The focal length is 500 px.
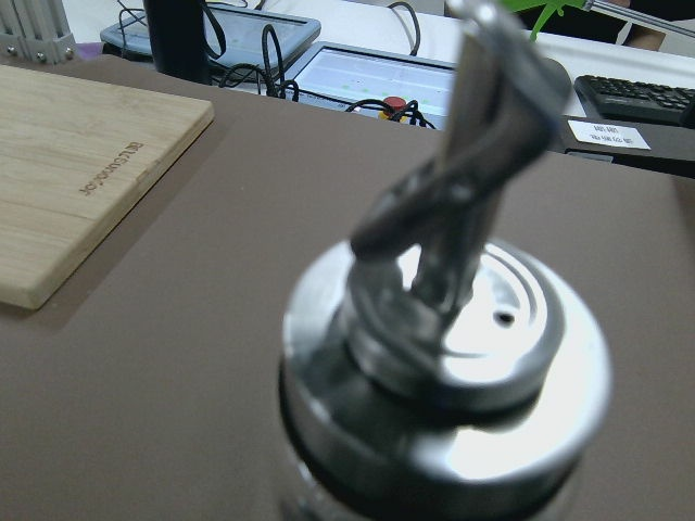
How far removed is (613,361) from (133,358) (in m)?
0.262

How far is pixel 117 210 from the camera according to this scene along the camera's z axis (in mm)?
329

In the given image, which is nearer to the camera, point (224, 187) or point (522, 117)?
point (522, 117)

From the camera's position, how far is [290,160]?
41.1cm

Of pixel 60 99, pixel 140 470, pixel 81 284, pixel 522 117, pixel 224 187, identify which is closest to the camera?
pixel 522 117

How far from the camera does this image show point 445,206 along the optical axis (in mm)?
130

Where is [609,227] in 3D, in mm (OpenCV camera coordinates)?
(195, -24, 376)

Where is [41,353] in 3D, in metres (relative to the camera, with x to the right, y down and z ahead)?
(-0.158, 0.049, 0.259)

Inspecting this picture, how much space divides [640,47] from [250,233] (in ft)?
3.989

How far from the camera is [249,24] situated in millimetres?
830

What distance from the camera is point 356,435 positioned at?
0.498 feet

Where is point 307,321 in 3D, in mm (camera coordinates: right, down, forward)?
(-14, 22, 173)

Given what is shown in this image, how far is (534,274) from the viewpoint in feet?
0.572

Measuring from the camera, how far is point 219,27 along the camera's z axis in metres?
0.621

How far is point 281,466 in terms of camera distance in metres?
0.221

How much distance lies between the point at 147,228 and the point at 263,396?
0.506 ft

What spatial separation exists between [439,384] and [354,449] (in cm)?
3.3

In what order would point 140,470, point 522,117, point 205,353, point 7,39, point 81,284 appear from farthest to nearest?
point 7,39 > point 81,284 > point 205,353 > point 140,470 > point 522,117

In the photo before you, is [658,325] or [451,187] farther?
[658,325]

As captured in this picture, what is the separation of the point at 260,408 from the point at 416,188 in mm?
157

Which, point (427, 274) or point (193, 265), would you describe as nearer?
point (427, 274)

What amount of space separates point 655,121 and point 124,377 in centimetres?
75.8

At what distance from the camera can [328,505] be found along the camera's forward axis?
17.6 cm
